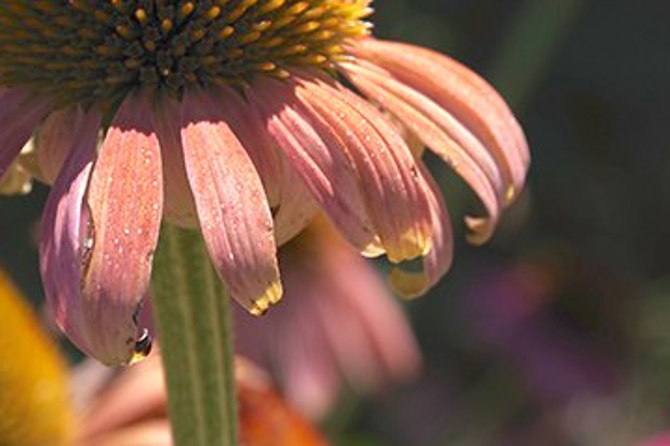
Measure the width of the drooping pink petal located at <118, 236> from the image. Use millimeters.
8 millimeters
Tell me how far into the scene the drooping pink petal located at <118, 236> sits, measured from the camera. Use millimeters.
279 millimeters
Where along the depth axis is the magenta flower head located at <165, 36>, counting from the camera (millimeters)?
302 millimeters
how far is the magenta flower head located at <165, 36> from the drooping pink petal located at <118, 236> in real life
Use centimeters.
2.9 centimeters
